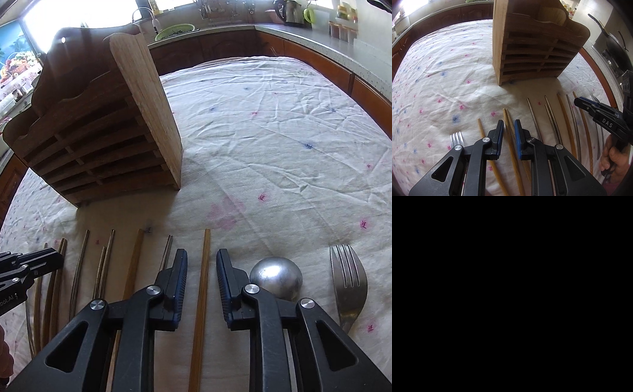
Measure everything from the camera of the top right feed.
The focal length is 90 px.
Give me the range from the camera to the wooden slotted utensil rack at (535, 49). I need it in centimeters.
10.5 centimeters
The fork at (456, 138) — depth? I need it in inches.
4.3 inches
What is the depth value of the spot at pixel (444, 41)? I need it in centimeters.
20.3 centimeters
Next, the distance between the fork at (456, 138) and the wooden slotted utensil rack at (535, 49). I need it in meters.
0.160 meters
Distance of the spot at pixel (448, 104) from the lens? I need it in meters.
0.128 meters
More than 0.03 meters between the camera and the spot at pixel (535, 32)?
yes
